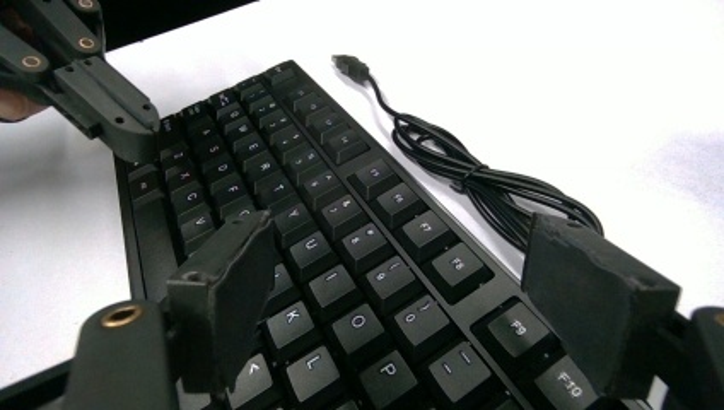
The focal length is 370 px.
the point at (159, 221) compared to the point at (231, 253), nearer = The point at (231, 253)
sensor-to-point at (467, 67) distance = 250 mm
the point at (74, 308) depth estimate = 171 mm
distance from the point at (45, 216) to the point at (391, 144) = 207 mm
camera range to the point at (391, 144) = 210 mm
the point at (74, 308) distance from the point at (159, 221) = 55 mm
